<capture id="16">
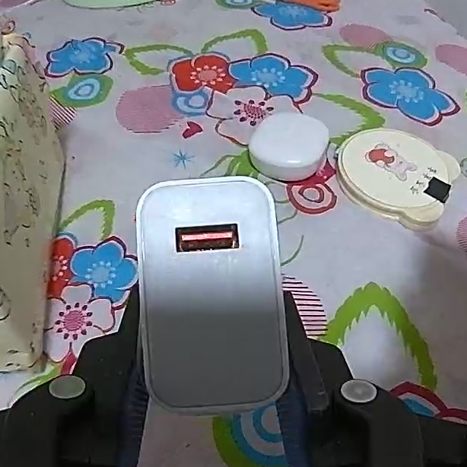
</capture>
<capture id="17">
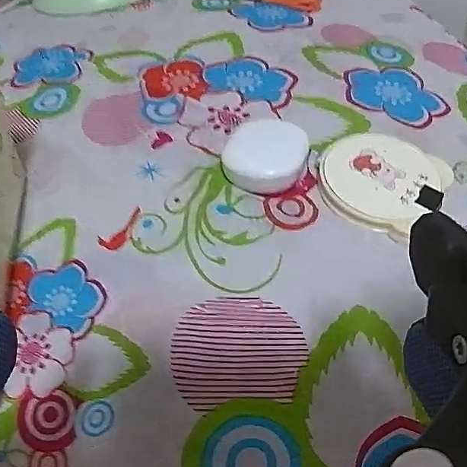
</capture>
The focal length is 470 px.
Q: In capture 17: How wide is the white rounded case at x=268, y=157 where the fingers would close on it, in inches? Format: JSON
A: {"answer_in": 1.9}
